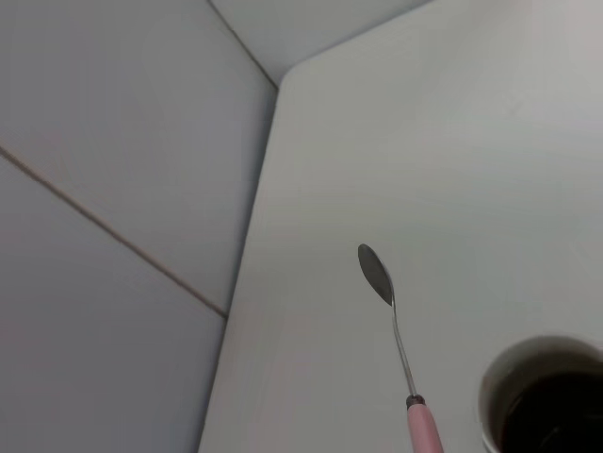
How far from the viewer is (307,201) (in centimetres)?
64.0

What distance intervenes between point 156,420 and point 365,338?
19.5 cm

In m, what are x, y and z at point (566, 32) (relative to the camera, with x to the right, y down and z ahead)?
(0.263, -0.190, 0.561)

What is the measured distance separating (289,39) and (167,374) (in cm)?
48.1

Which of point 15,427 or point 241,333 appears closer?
point 15,427

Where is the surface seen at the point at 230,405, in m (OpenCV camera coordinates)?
(-0.060, 0.164, 0.538)

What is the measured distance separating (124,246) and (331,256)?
19.6cm

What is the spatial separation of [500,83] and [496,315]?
254 mm

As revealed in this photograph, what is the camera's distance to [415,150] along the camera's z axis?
587mm

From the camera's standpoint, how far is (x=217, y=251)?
627 millimetres

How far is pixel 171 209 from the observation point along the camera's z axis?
57.6 cm

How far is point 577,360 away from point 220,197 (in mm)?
422

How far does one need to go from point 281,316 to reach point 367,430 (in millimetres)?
155

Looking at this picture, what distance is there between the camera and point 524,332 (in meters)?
0.42

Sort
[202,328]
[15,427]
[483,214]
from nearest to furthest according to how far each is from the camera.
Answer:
[15,427], [483,214], [202,328]

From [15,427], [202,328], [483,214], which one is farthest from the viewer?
[202,328]

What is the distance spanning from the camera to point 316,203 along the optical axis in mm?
630

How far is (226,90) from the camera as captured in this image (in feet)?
2.36

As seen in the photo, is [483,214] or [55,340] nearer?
[55,340]

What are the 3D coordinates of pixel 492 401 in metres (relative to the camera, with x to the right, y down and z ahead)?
(0.114, 0.100, 0.336)

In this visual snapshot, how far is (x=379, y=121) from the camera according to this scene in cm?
64.7

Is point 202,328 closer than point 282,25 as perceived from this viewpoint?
Yes

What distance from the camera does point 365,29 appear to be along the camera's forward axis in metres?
0.77
